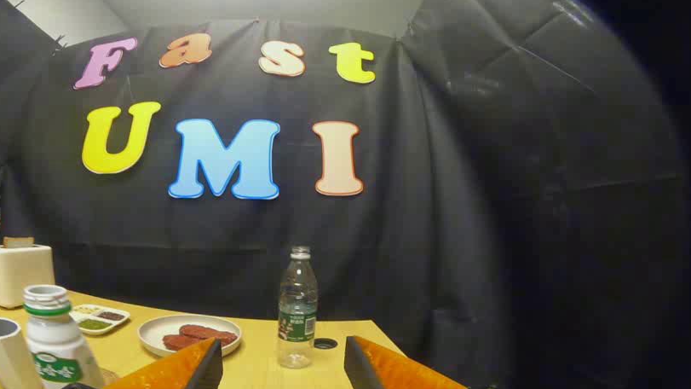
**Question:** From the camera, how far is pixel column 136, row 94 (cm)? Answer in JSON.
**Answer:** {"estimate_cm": 74.2}

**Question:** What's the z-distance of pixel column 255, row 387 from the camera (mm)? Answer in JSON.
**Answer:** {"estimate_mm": 283}

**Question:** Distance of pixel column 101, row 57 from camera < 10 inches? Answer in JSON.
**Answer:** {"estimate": false}

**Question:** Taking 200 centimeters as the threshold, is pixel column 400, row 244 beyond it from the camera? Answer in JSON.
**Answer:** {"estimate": false}

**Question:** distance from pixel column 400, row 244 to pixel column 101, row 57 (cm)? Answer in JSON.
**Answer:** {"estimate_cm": 148.5}

